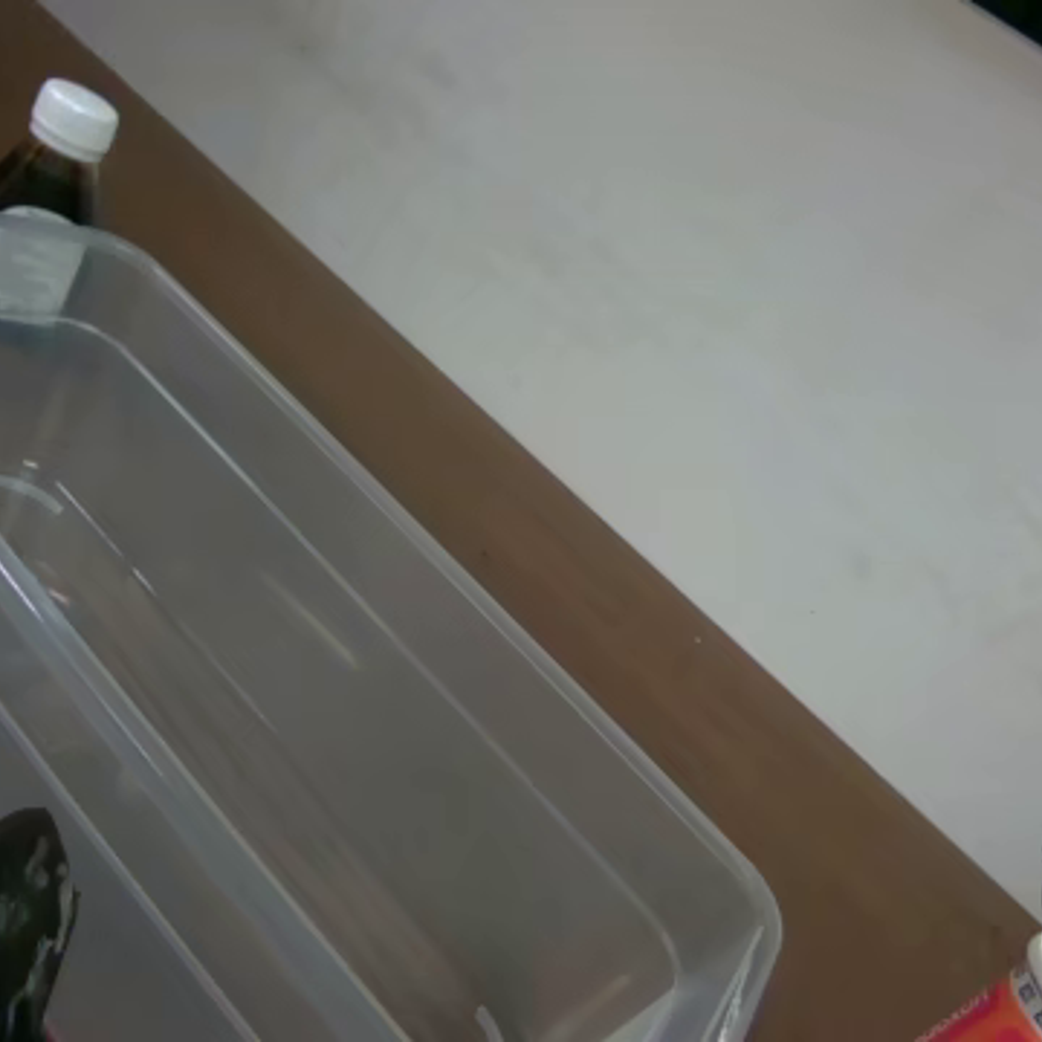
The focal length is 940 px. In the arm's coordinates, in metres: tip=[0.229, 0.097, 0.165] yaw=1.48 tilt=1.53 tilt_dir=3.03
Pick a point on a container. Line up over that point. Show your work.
Container: at (131, 623)
Going straight down, the gripper lands: below the image
Gap right in the image ≈ -0.057 m
Gap up in the image ≈ 0.211 m
Image right, in the arm's axes = (cos(yaw), sin(yaw)) = (cos(1.48), sin(1.48)) = (0.091, 0.996)
Image up, in the arm's axes = (-sin(yaw), cos(yaw)) = (-0.996, 0.091)
Move = gap right × image right + gap up × image up = -0.057 × (0.091, 0.996) + 0.211 × (-0.996, 0.091) = (-0.215, -0.038) m
Target = tip + move = (0.229, 0.097) + (-0.215, -0.038) = (0.014, 0.059) m
Distance to move = √((-0.215)² + (-0.038)²) = 0.218 m
Lined up already (within 0.02 m)? 0.218 ≥ 0.02, so no
